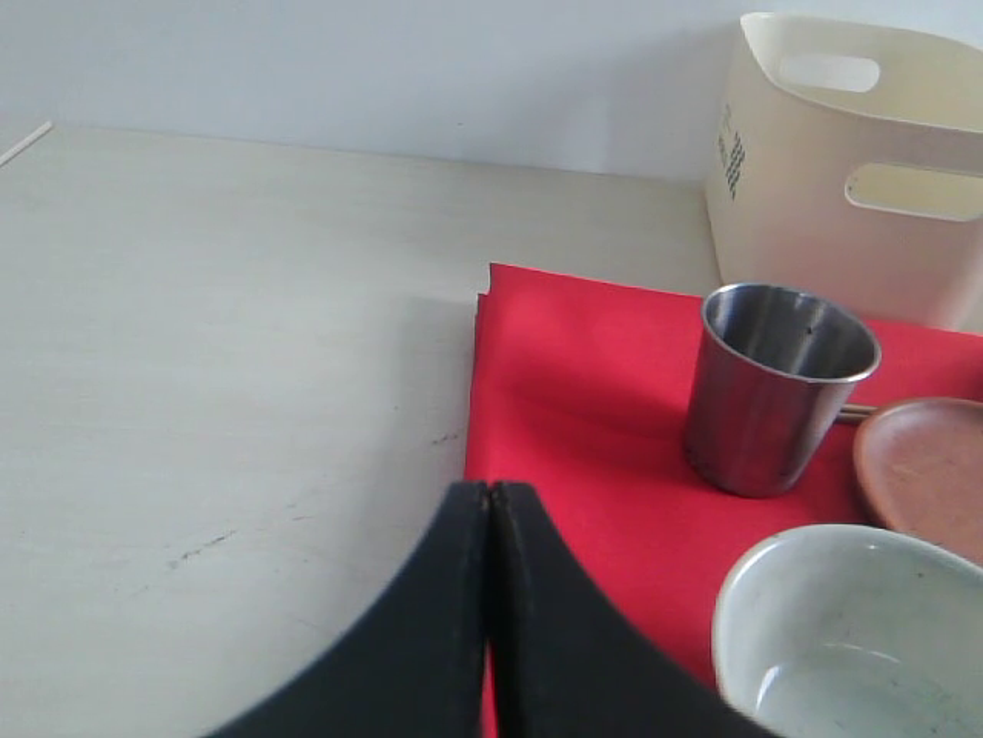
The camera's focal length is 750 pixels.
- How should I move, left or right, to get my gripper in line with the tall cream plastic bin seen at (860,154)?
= right
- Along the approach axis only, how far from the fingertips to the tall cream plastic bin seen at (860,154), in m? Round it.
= 0.33
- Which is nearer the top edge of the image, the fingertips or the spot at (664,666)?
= the fingertips
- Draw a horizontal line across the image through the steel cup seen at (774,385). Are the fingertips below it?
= yes
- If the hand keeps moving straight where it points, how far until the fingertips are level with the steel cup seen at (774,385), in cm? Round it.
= 18
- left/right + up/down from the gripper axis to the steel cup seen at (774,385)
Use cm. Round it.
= right by 12; down by 6
